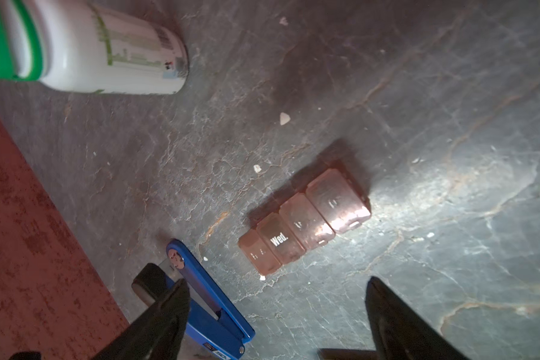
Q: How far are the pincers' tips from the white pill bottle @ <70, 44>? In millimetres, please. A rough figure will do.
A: Approx. 154 mm
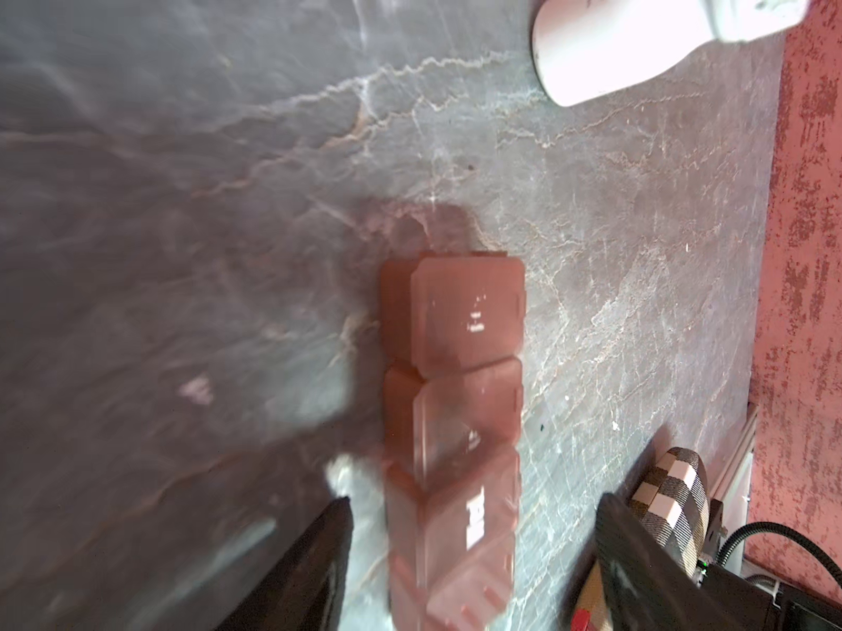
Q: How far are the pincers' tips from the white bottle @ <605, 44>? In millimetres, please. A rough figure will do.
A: Approx. 138 mm
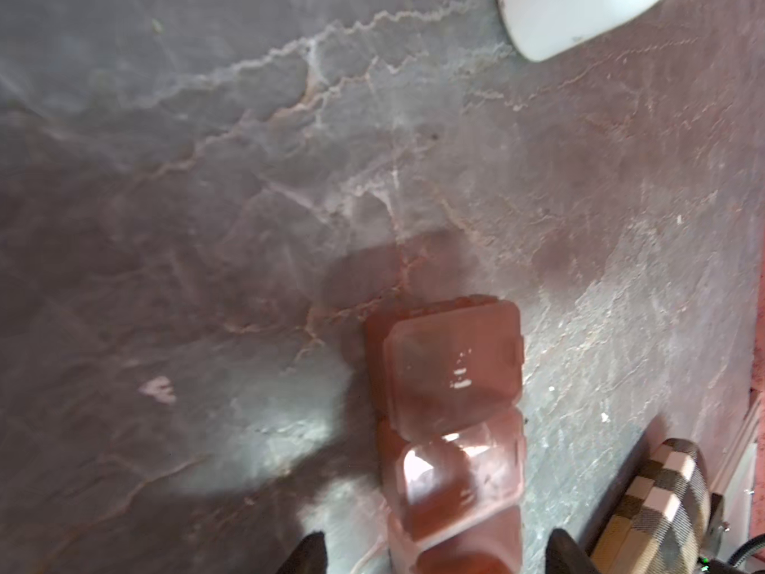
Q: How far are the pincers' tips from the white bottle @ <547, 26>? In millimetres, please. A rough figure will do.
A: Approx. 149 mm
